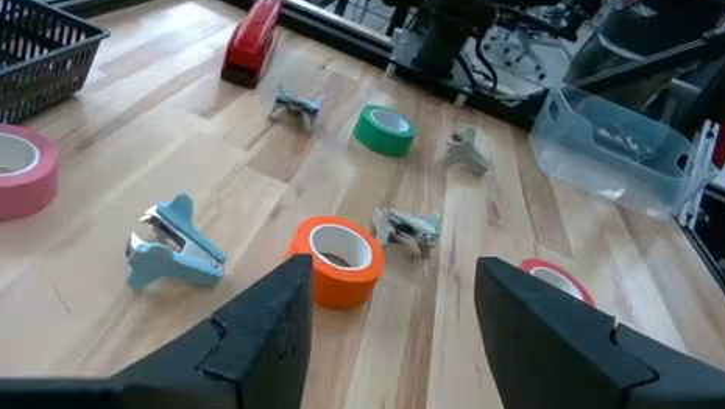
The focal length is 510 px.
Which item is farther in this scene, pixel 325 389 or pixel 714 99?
pixel 714 99

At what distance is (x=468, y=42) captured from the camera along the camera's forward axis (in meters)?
0.76

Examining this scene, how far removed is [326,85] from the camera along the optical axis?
0.62 m

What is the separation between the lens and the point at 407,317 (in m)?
0.34

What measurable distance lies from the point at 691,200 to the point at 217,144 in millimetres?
592

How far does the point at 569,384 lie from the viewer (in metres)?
0.07

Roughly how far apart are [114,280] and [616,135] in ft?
2.13

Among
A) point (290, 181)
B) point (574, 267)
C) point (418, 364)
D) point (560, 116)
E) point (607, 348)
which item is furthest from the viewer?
point (560, 116)

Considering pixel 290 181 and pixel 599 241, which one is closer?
pixel 290 181

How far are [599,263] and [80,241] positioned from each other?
1.470 feet

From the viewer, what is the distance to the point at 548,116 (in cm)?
67.5

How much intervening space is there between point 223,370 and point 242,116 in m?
0.44

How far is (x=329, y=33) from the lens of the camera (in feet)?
2.51

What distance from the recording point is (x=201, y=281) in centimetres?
29.2

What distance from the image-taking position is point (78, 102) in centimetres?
39.7

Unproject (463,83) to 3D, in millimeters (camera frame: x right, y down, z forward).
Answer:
(148, -178, 744)

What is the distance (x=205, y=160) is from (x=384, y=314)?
187 millimetres

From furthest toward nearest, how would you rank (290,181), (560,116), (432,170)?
(560,116)
(432,170)
(290,181)

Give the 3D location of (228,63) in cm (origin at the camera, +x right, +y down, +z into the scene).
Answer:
(-13.9, -14.6, 51.8)

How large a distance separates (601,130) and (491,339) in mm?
635

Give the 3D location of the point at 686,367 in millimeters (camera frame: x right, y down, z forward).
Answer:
(40, 20, 63)

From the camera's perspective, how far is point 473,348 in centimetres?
33.6
